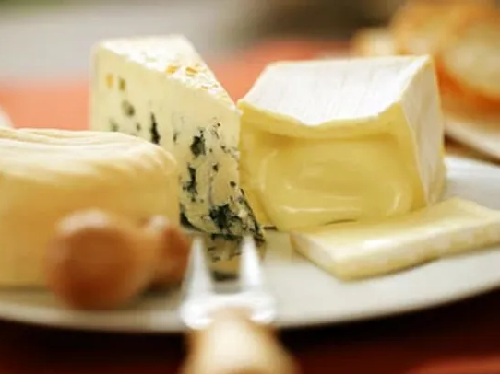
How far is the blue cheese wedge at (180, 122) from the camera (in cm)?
49.1
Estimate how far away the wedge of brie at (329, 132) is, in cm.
47.2
